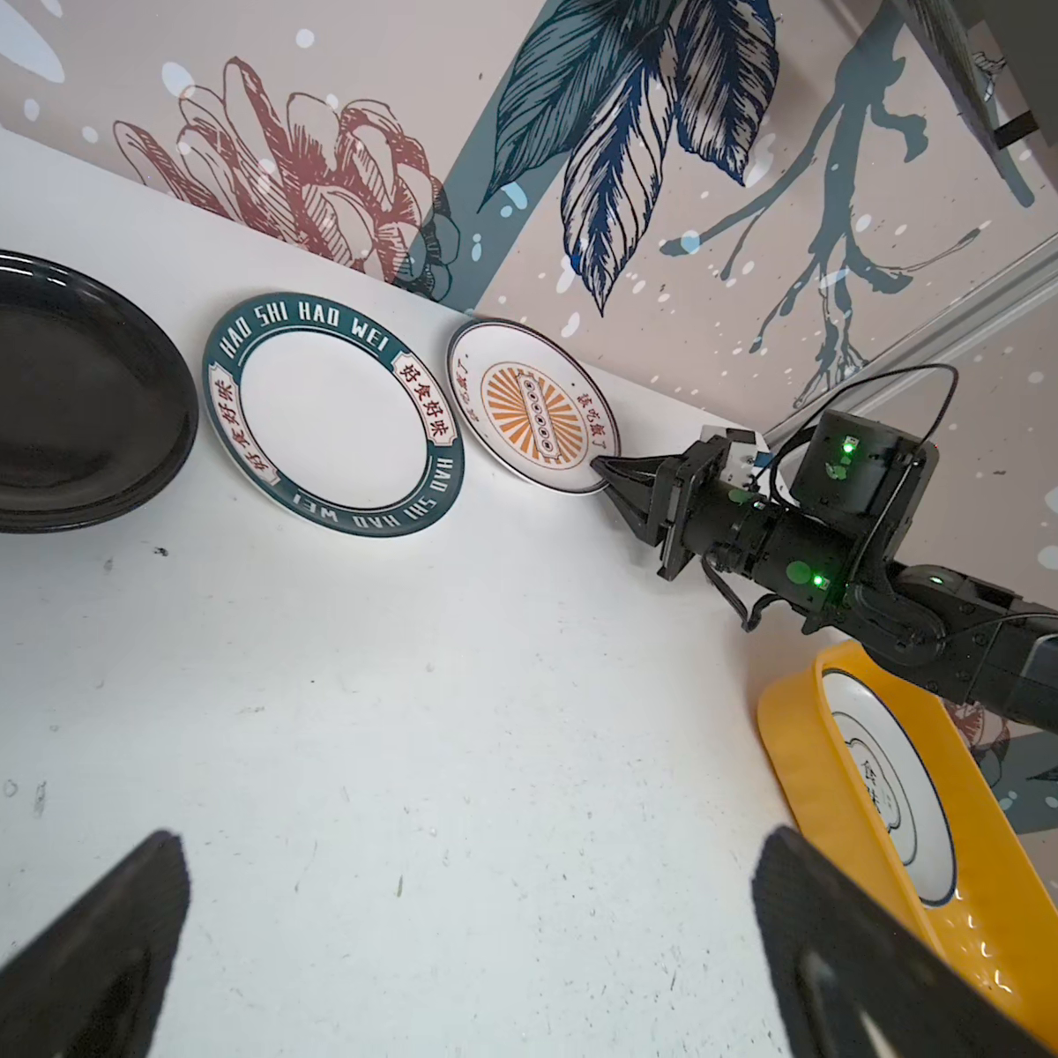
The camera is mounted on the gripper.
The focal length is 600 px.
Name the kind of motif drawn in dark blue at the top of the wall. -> Leaves
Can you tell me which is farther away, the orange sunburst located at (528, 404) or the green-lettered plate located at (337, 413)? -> the orange sunburst
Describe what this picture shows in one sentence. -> A black robot arm reaches toward one of several plates on a white surface, with a yellow bin holding another plate on the right and a wall decorated with plant drawings behind.
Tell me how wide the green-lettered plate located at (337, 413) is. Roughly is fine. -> approx. 178 millimetres
